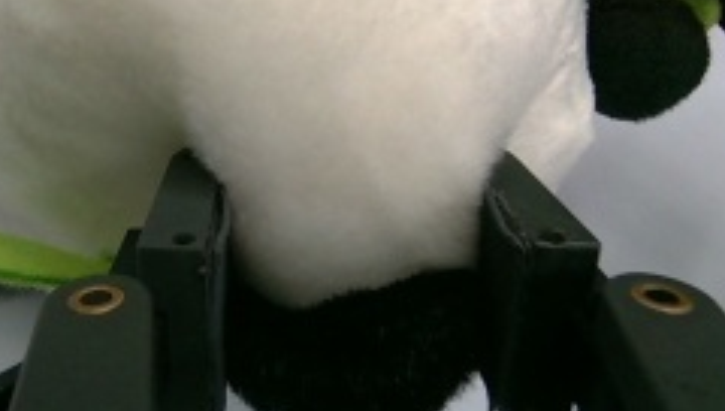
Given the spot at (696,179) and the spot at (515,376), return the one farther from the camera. the spot at (696,179)
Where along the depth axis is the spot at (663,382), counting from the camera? around 6.0 cm
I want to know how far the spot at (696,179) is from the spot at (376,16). around 33.3 cm
